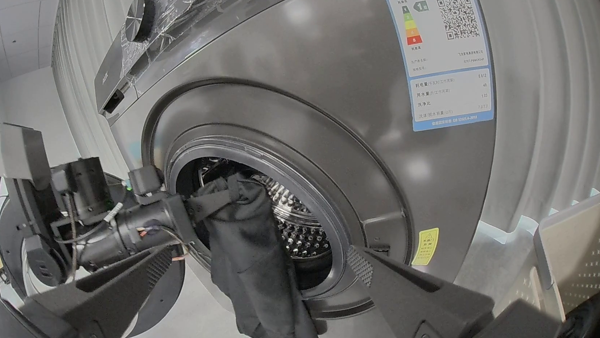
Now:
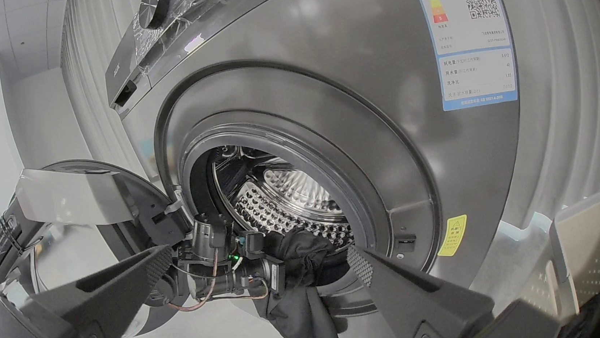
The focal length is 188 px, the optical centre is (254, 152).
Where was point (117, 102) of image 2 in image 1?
[106, 108]
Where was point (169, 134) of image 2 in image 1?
[155, 143]
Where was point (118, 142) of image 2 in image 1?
[108, 144]
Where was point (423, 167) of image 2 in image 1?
[394, 183]
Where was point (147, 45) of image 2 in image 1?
[133, 57]
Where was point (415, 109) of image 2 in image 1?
[386, 129]
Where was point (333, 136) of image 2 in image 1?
[308, 152]
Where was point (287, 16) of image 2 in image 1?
[263, 38]
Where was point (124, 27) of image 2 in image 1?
[115, 29]
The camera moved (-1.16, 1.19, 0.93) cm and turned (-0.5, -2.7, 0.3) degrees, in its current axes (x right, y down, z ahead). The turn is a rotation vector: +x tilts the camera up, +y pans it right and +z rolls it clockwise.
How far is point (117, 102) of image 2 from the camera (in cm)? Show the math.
Same point in image 1: (106, 108)
Lens distortion: too large to triangulate
Depth by eye ~ 34.4 cm
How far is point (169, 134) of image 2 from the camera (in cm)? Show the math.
Same point in image 1: (155, 143)
Lens distortion: too large to triangulate
Depth by eye ~ 29.4 cm
